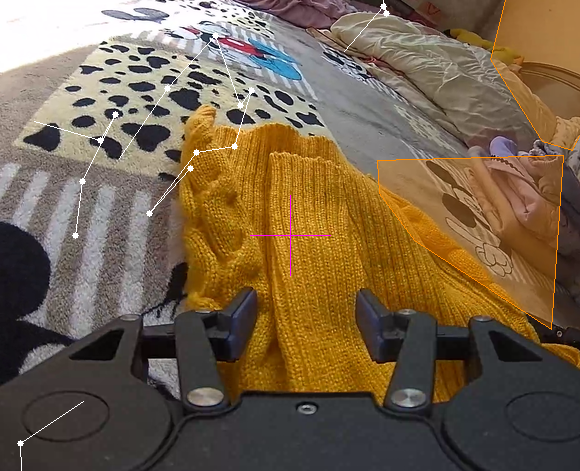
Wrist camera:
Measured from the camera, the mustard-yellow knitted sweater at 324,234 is 19.4 cm away.
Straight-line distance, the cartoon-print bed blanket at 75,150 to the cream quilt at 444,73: 91.6 cm.
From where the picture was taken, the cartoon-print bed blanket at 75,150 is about 19.8 cm away.
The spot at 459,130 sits 79.6 cm from the camera.
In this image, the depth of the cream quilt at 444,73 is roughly 80.0 cm.
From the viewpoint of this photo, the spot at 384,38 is 88.6 cm away.
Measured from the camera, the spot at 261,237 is 18.7 cm away.
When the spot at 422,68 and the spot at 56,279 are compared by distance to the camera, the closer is the spot at 56,279.
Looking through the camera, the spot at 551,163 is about 38.7 cm away.
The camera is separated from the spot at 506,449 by 4.2 cm.
